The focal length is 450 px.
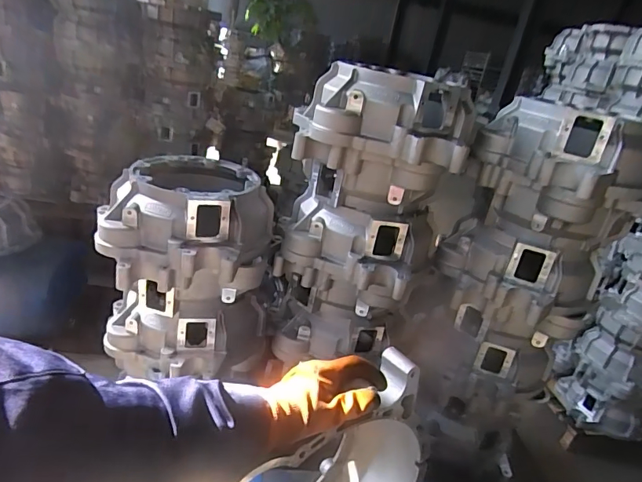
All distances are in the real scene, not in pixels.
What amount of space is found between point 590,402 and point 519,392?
3.913 feet

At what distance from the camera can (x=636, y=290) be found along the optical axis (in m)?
1.709

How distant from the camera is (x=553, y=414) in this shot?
1962mm

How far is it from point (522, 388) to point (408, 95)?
2.301 ft

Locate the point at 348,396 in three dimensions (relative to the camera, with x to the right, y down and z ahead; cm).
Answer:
(2.9, 16.5, 47.7)

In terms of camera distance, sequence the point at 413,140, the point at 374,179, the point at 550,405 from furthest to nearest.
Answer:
the point at 550,405 > the point at 374,179 > the point at 413,140

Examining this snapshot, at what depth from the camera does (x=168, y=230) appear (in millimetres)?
781

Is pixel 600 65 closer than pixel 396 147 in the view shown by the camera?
No

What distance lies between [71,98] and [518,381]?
2.161m

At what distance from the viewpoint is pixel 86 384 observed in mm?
308

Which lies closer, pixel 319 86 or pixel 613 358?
pixel 319 86

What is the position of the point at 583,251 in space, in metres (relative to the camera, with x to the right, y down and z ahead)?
(0.510, 0.021, 0.875)

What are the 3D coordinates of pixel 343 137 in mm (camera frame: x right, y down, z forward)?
(37, -173, 755)

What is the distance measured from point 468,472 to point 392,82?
0.912m

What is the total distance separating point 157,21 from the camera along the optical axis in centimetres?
199.0

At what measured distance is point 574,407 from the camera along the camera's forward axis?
193.2 cm

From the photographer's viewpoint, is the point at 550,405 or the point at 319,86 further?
the point at 550,405

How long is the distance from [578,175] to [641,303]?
4.187 feet

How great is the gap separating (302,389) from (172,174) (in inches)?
28.09

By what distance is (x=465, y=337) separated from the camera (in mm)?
1036

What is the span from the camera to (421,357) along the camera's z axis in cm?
108.9

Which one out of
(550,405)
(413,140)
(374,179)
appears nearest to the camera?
(413,140)

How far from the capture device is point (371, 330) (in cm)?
97.0
